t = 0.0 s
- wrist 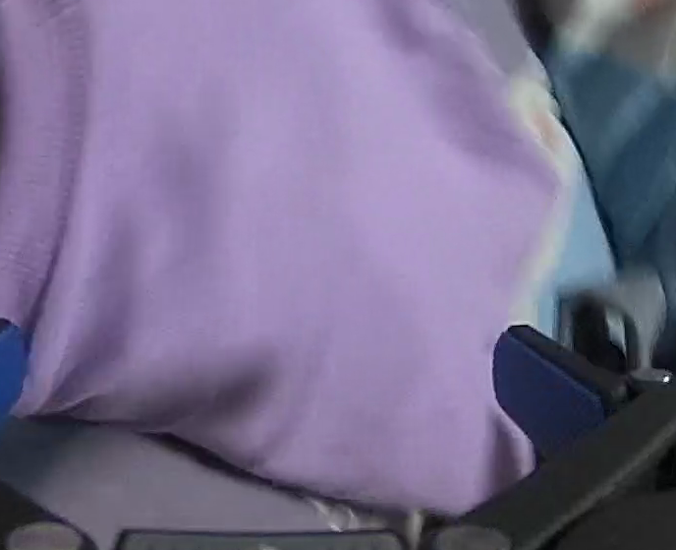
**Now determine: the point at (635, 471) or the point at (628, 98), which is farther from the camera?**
The point at (628, 98).

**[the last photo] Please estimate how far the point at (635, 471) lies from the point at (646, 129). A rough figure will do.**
23 in.

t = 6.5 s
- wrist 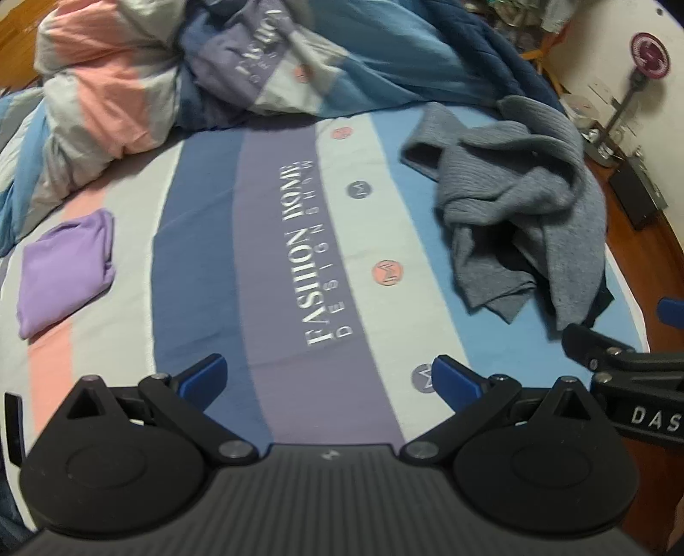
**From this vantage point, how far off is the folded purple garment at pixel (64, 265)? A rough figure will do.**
18 in.

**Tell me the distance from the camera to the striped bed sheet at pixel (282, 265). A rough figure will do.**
17 in.

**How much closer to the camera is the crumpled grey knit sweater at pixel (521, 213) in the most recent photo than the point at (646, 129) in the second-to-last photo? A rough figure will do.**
8 in.

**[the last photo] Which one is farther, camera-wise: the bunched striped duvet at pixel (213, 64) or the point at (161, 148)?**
The point at (161, 148).

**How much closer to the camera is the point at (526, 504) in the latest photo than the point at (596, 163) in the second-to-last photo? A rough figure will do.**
23 in.

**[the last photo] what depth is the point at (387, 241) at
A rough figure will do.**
18 in.

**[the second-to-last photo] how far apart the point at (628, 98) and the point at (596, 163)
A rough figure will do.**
3 in.

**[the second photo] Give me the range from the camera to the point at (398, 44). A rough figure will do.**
19 in.

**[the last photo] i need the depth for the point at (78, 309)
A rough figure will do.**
17 in.

